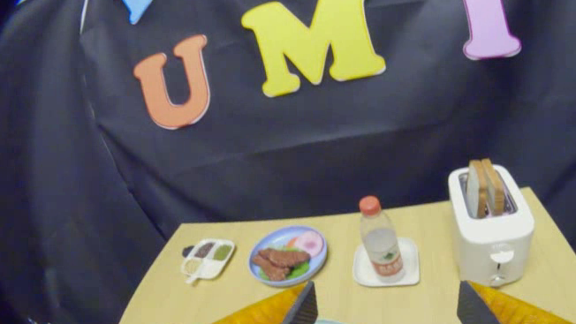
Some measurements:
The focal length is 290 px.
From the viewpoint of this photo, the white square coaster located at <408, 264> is 0.49 metres away.
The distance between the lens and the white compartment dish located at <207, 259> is 0.73 metres.
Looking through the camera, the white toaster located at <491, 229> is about 0.31 metres away.
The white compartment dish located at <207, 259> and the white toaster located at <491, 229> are 0.69 metres apart.
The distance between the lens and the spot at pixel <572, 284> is 0.25 metres.
